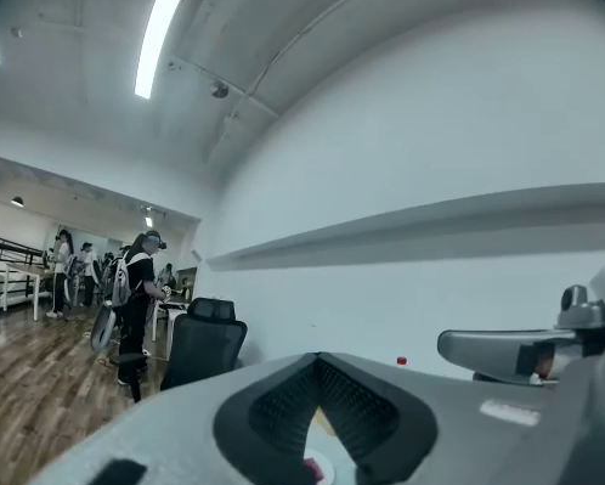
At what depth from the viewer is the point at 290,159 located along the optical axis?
1.402 meters

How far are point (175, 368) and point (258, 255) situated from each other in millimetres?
1118

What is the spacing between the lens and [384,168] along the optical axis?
0.726 metres

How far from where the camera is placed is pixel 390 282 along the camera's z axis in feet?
2.366

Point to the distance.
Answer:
(139,304)

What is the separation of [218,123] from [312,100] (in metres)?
1.580

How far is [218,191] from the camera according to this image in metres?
3.160

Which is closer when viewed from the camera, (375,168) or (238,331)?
(375,168)

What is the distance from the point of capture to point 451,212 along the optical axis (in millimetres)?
550

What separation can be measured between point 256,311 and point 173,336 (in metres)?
0.668

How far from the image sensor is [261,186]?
1672 millimetres

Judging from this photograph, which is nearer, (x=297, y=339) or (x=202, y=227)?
(x=297, y=339)

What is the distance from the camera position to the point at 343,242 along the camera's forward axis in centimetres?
98.4

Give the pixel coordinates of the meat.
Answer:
(310, 469)

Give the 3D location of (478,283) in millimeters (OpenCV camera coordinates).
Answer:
(605, 124, 469)

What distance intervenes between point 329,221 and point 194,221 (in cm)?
314.2

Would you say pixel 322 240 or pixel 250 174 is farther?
pixel 250 174

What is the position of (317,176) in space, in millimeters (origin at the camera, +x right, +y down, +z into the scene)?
(87, -388, 1063)

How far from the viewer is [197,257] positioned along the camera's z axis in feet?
9.371
